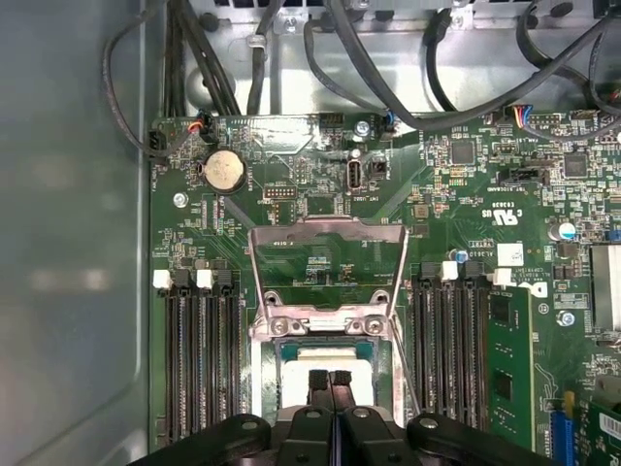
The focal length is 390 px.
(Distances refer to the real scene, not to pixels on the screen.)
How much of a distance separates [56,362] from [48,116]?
8.3 centimetres

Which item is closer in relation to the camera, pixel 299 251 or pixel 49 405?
pixel 49 405

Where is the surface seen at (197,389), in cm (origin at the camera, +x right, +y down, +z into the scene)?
(-5.5, 7.6, 19.1)

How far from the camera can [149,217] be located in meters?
0.199

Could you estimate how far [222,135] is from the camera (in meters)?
0.201

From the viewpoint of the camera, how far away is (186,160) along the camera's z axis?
0.201 metres

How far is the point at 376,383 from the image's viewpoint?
0.623 feet

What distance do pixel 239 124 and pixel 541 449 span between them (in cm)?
22.4

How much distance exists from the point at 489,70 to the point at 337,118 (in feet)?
0.311

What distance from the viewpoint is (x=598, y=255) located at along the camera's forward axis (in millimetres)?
190

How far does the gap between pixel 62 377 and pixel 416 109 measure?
20.5 centimetres

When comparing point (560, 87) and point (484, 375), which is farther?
point (560, 87)

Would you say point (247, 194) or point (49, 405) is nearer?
point (49, 405)

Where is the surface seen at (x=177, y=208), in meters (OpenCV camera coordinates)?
(-0.068, -0.015, 0.199)

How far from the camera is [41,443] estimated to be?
0.122 metres

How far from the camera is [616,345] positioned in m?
0.190

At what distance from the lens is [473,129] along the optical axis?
19.9 cm
